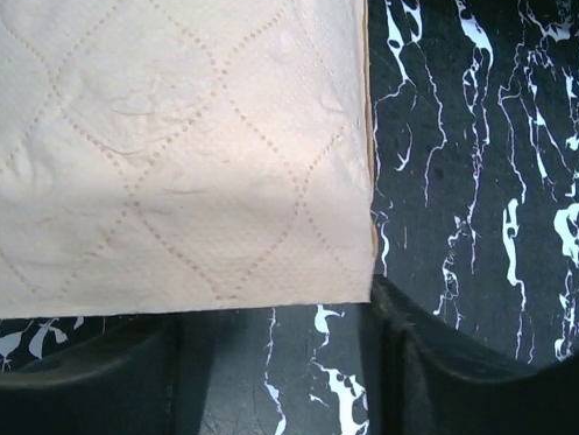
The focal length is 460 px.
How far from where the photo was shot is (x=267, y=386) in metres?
0.203

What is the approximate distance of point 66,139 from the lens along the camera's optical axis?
91 mm

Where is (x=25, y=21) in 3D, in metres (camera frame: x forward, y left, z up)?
(0.096, 0.054, 0.040)

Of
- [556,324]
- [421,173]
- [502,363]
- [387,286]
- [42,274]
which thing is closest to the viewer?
[502,363]

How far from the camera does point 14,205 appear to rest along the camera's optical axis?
92 mm

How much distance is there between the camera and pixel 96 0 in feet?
0.312

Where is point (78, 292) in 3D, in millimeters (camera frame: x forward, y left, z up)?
(92, 42, -15)

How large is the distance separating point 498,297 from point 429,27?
162 mm

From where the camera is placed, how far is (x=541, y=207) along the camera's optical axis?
11.09 inches

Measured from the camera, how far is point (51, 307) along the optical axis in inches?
3.67

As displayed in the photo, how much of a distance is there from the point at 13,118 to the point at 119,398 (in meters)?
0.062

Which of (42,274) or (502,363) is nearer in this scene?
(502,363)

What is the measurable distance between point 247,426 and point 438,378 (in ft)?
0.514

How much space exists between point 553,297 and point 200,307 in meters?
0.262

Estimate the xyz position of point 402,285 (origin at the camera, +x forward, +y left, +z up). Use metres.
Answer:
(0.236, -0.059, -0.035)

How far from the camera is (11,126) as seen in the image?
0.309 feet

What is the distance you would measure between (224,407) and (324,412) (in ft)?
0.158

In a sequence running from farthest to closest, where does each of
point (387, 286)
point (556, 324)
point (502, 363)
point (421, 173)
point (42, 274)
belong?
point (556, 324)
point (421, 173)
point (387, 286)
point (42, 274)
point (502, 363)

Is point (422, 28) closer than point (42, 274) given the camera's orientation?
No

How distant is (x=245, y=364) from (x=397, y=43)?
0.612 ft

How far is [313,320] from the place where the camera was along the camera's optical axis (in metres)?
0.215

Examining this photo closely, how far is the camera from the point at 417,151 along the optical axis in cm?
24.9
